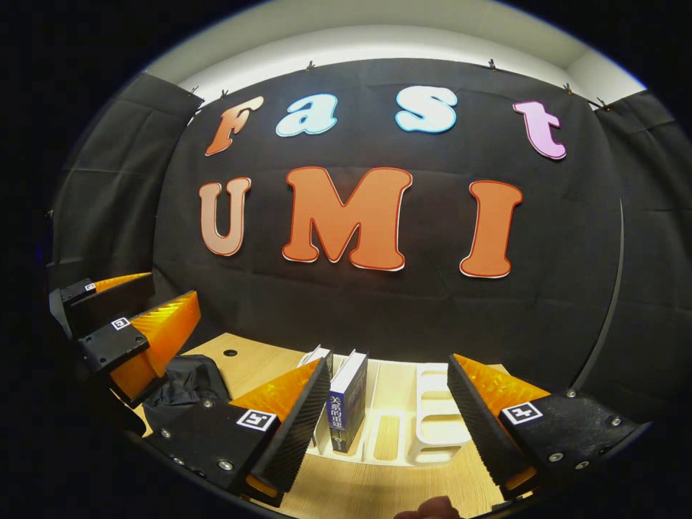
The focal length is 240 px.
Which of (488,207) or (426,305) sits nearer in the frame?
(488,207)

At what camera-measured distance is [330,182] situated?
1.947 ft

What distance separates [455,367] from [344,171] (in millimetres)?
586

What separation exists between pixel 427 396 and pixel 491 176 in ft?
1.999

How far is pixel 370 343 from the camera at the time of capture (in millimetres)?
682

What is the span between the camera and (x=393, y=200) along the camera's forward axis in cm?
55.7

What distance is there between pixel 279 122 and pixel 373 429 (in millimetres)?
1016

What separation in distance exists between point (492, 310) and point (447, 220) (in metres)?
0.323

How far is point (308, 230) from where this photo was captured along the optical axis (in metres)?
0.637

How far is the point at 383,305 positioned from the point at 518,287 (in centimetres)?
40.0

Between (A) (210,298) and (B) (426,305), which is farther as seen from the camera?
(A) (210,298)

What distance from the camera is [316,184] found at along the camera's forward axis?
604mm

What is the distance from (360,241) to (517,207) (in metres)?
0.444

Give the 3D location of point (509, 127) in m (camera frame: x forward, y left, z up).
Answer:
(0.445, -0.456, 0.456)

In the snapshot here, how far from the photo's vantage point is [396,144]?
538 mm

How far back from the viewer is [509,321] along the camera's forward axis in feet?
1.766

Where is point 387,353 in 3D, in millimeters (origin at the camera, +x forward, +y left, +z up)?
(679, -125, -343)

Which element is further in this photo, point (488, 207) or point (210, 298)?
point (210, 298)

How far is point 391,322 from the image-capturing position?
63.9cm

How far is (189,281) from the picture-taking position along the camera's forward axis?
824mm

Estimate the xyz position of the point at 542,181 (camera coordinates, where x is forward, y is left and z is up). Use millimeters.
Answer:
(444, -544, 265)
